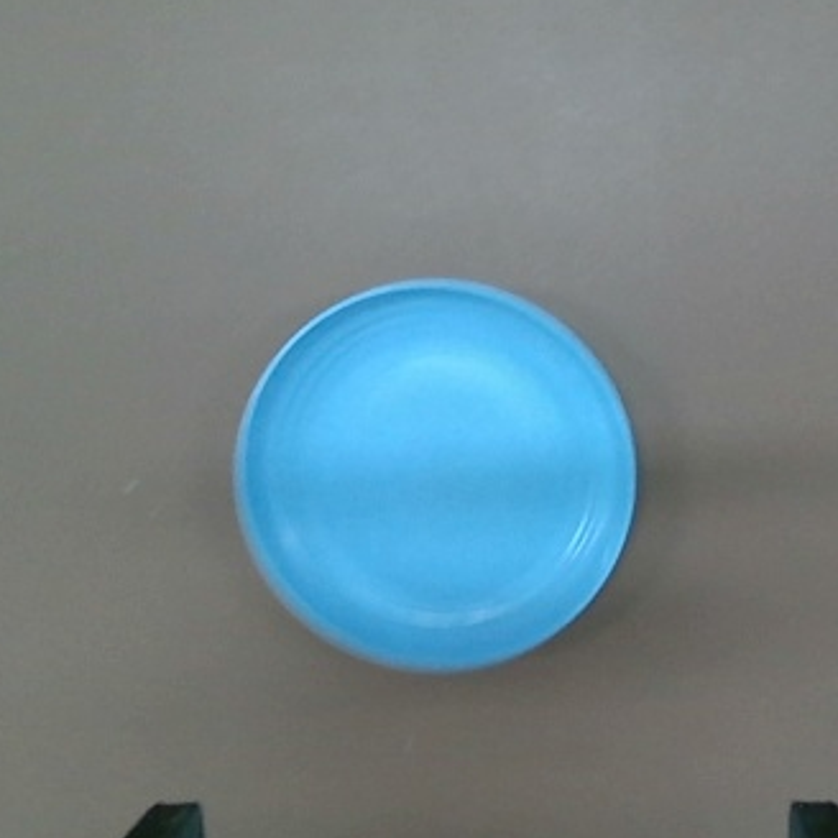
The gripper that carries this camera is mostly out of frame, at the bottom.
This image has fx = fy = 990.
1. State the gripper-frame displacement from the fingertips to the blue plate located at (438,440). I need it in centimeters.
5.3 to the left / 3.7 up / 34.4 forward
